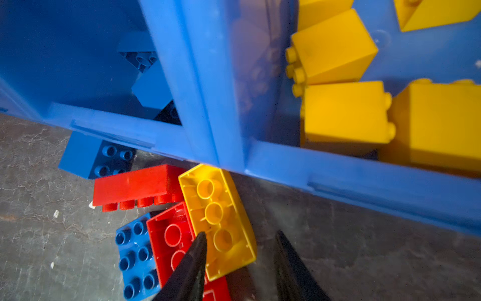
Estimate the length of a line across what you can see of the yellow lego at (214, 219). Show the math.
Actual size ≈ 3.5 cm
Edge pixels: (193, 226), (245, 211)
Size in the image = √((245 - 193)² + (226 - 211)²) = 54 px
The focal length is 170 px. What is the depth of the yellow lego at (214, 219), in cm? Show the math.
Depth = focal length × actual size / size in the image = 170 × 3.5 / 54 = 11.0 cm
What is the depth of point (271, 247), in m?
0.12
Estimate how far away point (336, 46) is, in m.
0.10
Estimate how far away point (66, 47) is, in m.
0.13
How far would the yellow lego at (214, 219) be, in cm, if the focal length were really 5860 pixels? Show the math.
Depth = focal length × actual size / size in the image = 5860 × 3.5 / 54 = 379.8 cm
